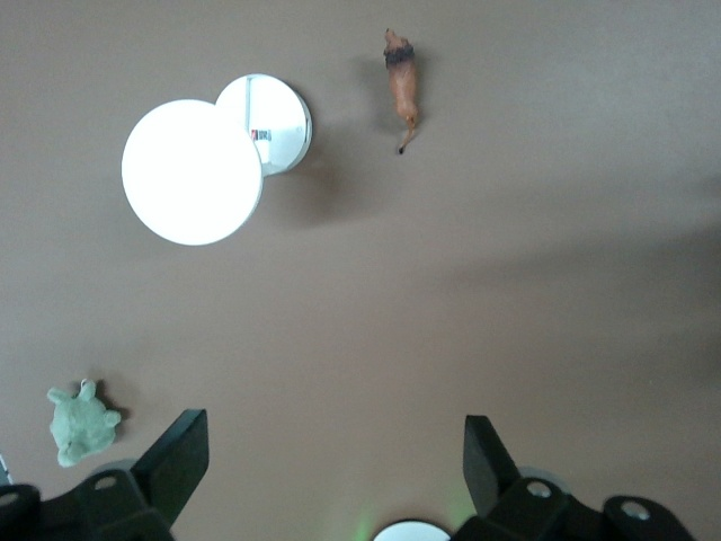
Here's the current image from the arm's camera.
Input: Kindly provide the distance between the lion statue seen at (402, 91) and the point at (341, 51). Give it in cm. Just the number.
Output: 10.8
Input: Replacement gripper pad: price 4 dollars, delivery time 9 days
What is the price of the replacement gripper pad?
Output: The replacement gripper pad costs 4 dollars.
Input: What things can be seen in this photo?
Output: There are bright white round objects, a small brown animal figure with a tail, a pale green soft-looking toy, and black gripper fingers on a plain surface.
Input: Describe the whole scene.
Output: A few items are spread out on a plain greyish-brown surface, with a bright white round pair near the top left and a small brown animal figure near the top. A pale green soft-looking item lies at the lower left, and part of another white round shape shows at the bottom edge. Two black gripper fingers reach in from the bottom corners.
Input: distance from camera to the point at (536, 85)? Give it in cm. Just the number.
Output: 52.4
Input: From the camera, how far is the lion statue seen at (402, 91)? Give it in cm. Just the number.
Output: 48.7
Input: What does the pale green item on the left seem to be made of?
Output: Soft plush fabric
